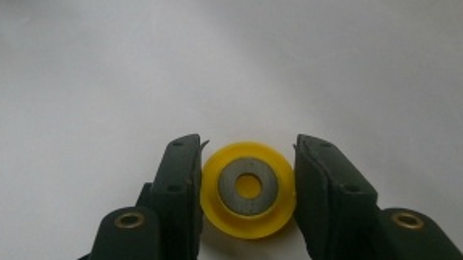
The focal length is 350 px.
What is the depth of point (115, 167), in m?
0.123
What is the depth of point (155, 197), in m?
0.074
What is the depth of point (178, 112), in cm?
13.6
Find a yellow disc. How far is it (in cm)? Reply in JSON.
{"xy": [247, 201], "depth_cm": 9.0}
